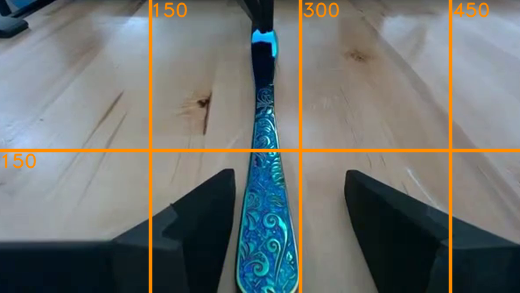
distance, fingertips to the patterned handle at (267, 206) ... 0.6 inches.
